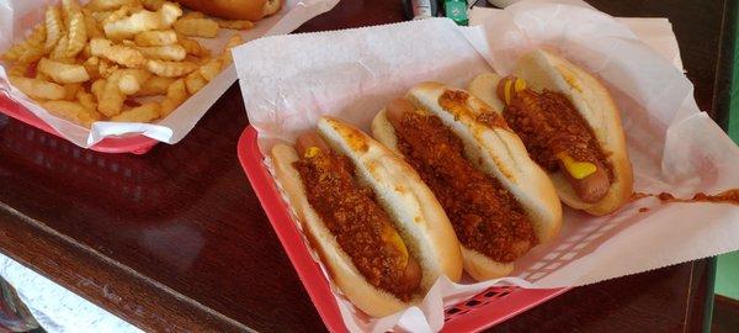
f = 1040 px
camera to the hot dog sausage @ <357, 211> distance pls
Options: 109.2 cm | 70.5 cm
70.5 cm
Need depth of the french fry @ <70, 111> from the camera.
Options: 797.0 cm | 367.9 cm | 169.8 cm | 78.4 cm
78.4 cm
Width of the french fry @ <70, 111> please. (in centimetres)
1.5 cm
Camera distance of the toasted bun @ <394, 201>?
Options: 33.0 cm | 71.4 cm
71.4 cm
